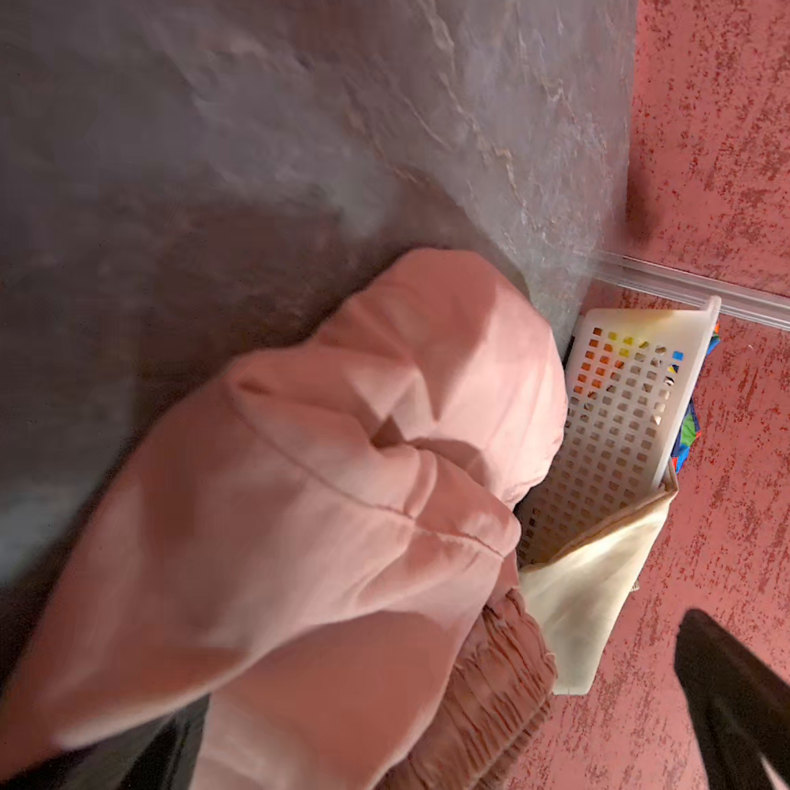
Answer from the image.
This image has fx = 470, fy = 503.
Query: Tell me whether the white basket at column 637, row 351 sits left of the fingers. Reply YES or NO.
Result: NO
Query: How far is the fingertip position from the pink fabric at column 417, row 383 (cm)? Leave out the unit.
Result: 5.0
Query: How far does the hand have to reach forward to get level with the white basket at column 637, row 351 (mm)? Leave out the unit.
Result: 299
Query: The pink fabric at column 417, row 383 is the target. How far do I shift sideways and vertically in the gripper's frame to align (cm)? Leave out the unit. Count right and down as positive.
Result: [-0.5, -4.0]
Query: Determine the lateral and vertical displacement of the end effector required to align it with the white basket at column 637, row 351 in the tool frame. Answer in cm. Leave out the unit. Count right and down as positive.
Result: [16.7, 7.5]
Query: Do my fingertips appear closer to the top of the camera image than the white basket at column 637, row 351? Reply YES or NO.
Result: NO
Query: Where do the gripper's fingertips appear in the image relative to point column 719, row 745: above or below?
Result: above
